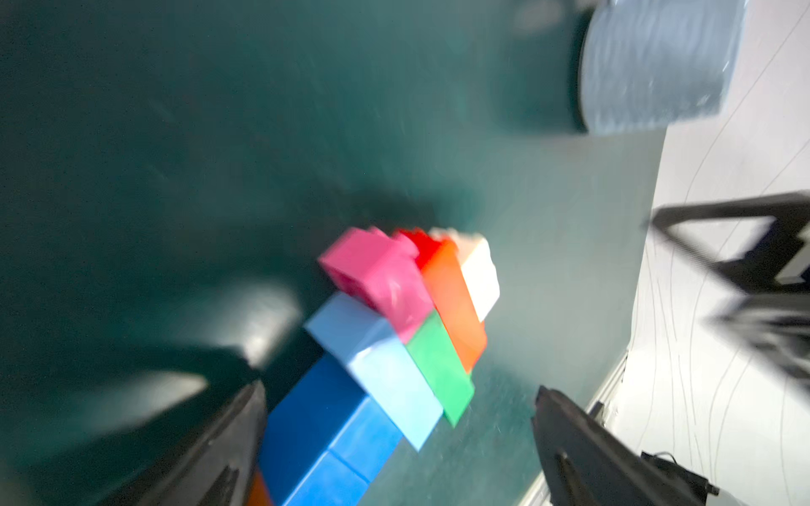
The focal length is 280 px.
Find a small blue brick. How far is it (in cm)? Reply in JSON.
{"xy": [347, 327], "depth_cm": 9.8}
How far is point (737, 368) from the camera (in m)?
0.505
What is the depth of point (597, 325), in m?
0.410
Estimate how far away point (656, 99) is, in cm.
19.2
